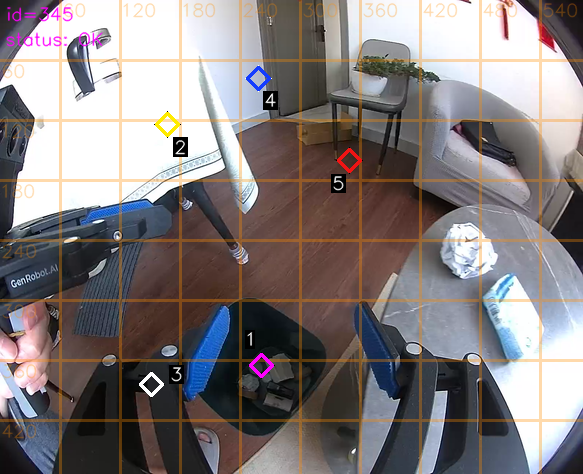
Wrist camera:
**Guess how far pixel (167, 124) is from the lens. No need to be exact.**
346 mm

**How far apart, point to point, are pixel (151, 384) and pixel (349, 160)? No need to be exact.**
1466 mm

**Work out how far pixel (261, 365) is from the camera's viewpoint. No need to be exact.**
577 mm

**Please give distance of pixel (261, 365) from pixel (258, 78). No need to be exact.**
2214 mm

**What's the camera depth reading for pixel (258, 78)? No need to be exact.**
1664 mm

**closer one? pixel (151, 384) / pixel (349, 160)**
pixel (151, 384)

